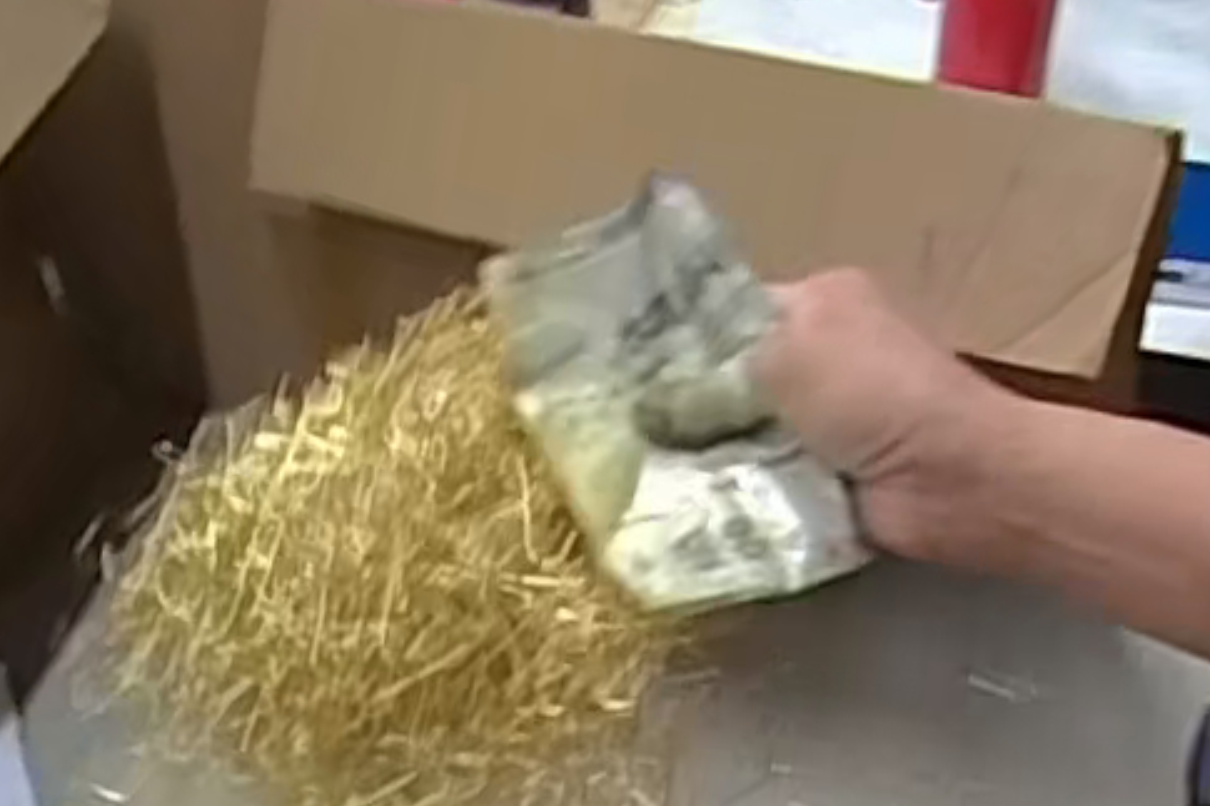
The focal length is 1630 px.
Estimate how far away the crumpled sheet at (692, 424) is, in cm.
50.1
